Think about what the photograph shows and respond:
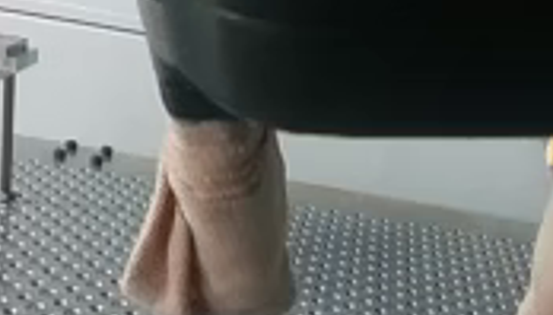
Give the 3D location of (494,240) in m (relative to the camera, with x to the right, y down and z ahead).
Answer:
(0.172, 0.065, 0.752)

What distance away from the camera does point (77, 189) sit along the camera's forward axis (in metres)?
0.736

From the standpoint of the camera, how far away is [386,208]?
0.794 m

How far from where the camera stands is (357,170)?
126.9cm

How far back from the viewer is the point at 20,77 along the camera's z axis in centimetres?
130.3

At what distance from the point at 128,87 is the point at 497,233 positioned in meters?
0.660

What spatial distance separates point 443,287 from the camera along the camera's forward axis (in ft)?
2.111

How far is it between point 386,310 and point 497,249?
0.173m

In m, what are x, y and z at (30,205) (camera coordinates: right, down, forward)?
(-0.171, 0.034, 0.693)

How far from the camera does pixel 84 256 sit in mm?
617

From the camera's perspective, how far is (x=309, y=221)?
2.417 feet

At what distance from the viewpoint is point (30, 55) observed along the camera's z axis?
0.655 metres

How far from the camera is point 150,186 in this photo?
2.515ft

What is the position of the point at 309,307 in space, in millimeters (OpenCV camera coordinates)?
(20, 91, 584)

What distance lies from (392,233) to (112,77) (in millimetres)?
653
